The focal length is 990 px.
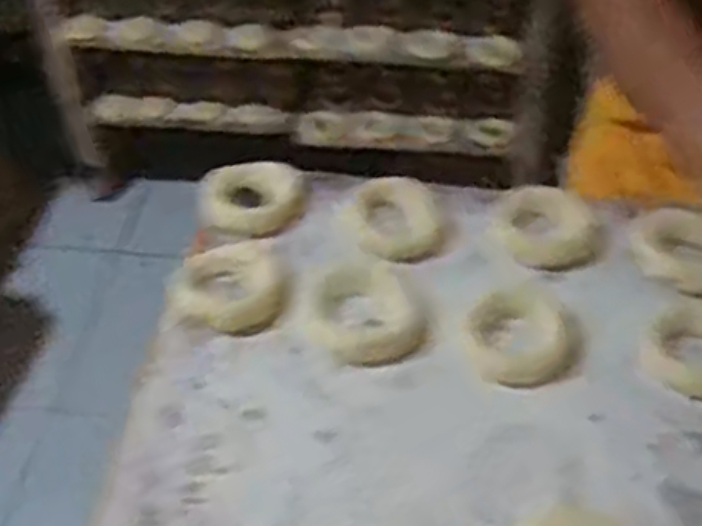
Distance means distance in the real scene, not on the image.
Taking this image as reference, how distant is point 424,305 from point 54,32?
1.44 metres

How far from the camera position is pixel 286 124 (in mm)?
1982

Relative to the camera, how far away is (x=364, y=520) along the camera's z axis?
567mm

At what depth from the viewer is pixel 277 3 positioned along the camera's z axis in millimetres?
1816

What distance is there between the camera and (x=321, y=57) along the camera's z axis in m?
1.90

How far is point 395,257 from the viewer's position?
2.310 feet

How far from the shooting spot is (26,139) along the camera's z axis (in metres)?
1.89

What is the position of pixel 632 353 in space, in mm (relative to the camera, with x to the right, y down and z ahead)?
(184, 59, 642)

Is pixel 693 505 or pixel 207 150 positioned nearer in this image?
pixel 693 505

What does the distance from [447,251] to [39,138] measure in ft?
4.58

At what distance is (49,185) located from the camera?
1.89 m

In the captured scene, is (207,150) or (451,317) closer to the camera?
(451,317)

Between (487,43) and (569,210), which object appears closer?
(569,210)

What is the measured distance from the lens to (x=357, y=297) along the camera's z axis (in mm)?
678

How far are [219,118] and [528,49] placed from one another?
2.152ft

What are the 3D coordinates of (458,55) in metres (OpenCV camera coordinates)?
(0.192, -0.371, 1.762)

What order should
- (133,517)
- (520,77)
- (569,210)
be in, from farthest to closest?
1. (520,77)
2. (569,210)
3. (133,517)

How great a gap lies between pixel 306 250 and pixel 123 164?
4.434 ft

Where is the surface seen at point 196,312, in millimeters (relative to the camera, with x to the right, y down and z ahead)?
(-104, 33, 665)

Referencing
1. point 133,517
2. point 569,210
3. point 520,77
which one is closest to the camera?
point 133,517

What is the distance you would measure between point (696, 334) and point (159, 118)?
1495 millimetres

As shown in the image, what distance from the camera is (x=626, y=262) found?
26.90 inches

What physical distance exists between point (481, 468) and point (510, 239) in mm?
186
